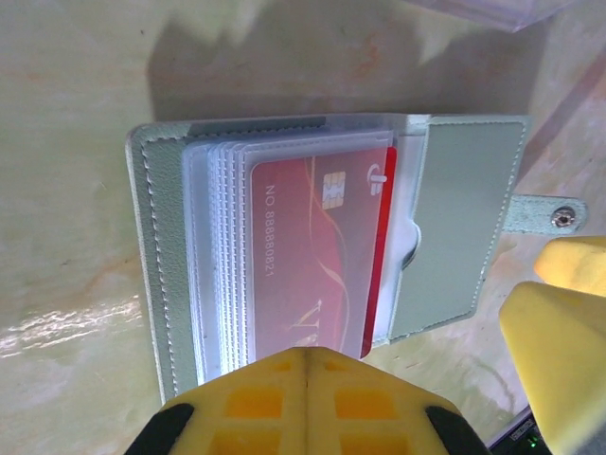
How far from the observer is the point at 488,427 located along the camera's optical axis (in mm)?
341

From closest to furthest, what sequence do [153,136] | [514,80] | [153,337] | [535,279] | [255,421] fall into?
[255,421] < [153,136] < [153,337] < [514,80] < [535,279]

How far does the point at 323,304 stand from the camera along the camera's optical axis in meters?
0.12

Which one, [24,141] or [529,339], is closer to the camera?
[24,141]

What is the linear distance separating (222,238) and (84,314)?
0.04 meters

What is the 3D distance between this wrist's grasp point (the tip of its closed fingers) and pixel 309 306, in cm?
2.5

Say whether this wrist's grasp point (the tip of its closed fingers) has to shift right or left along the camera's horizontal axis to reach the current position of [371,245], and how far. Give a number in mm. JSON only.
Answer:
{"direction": "right", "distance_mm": 22}

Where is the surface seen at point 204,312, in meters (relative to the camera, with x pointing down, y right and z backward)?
(0.025, -0.029, -0.108)

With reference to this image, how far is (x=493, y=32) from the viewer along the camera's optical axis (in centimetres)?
15.0

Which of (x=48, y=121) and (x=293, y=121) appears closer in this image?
(x=48, y=121)

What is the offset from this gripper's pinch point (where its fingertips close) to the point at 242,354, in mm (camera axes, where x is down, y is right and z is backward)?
(9, -19, -18)

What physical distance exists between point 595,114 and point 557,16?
0.10 m

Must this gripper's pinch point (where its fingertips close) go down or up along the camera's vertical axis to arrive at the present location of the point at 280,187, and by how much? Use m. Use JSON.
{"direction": "up", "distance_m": 0.040}

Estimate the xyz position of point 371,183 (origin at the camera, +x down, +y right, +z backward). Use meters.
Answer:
(-0.014, 0.022, -0.117)

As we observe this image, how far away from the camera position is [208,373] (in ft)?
0.39

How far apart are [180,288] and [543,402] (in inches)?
3.96

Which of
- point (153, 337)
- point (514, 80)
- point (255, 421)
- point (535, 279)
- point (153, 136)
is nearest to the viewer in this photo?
point (255, 421)

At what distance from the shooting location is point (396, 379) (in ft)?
0.24

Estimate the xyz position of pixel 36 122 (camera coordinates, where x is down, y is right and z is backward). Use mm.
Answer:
(-22, -55, -77)

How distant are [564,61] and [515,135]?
0.07 metres

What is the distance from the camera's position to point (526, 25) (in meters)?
0.16

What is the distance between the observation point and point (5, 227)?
0.08 metres

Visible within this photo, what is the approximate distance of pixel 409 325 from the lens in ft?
0.57

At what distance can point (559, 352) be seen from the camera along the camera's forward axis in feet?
0.29

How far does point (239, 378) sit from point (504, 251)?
0.21 metres

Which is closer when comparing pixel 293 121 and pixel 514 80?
pixel 293 121

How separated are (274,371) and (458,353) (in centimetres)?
20.2
